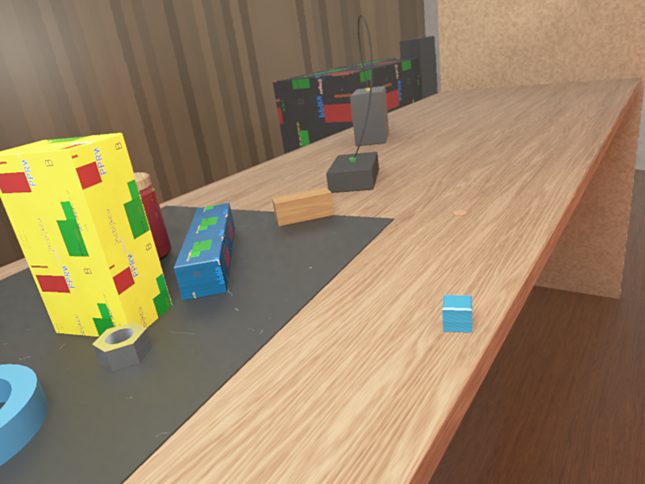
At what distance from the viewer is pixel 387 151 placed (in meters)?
1.03

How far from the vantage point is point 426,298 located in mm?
440

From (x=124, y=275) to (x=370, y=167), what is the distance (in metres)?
0.45

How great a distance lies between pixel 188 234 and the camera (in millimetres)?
570

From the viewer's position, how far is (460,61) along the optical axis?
5.925 ft

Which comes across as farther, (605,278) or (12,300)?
(605,278)

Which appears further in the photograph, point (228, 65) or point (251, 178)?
point (228, 65)

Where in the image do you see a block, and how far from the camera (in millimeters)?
[303, 206], 668 millimeters

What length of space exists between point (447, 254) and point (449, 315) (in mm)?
151

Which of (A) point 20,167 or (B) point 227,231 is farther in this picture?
(B) point 227,231

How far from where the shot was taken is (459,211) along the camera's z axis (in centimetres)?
62.8

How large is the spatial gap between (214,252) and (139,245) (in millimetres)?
83

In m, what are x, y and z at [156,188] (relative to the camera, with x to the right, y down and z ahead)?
(-1.237, -0.398, 3.522)

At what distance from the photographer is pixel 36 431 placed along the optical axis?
0.34 metres

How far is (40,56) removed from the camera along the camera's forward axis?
9.689 ft

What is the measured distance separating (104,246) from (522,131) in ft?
3.00

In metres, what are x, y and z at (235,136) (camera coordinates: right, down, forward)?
(-0.688, -0.828, 3.728)

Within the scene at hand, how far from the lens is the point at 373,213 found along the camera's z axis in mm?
673
